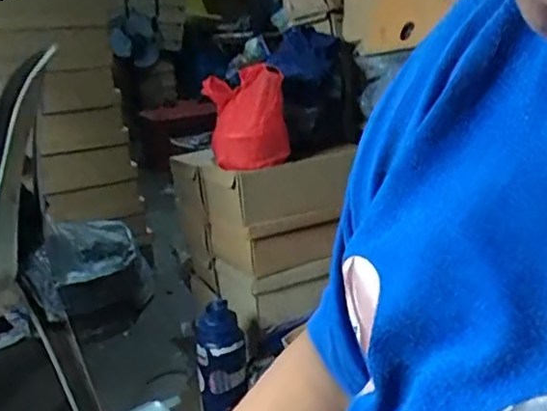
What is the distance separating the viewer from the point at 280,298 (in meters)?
1.152

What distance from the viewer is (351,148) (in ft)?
4.062

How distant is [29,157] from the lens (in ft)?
3.154

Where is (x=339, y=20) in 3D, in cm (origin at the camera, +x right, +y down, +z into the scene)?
(14.0, -39.4, 127.2)

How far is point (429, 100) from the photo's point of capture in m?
0.224

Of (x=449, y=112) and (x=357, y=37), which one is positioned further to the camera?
(x=357, y=37)

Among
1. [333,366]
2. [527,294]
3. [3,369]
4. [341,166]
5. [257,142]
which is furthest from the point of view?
[3,369]

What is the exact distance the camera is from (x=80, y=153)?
179.7 centimetres

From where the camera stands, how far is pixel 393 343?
19.9 cm

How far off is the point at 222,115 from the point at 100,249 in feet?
2.415

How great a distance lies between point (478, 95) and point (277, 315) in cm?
98.6

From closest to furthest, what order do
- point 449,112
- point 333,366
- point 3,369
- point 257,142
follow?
point 449,112, point 333,366, point 257,142, point 3,369

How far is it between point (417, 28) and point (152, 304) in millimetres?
1101

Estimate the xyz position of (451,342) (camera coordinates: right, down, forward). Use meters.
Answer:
(0.056, 0.043, 0.188)

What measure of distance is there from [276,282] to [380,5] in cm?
55.2

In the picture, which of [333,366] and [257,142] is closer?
[333,366]

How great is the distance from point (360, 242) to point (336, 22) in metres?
1.127

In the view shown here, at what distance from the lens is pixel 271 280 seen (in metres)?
1.139

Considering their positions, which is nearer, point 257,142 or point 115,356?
point 257,142

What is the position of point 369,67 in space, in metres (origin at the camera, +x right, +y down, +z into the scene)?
(0.204, -0.296, 1.276)

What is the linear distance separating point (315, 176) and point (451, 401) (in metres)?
1.005

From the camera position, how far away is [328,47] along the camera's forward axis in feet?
4.107

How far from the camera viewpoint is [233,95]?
1.126 m
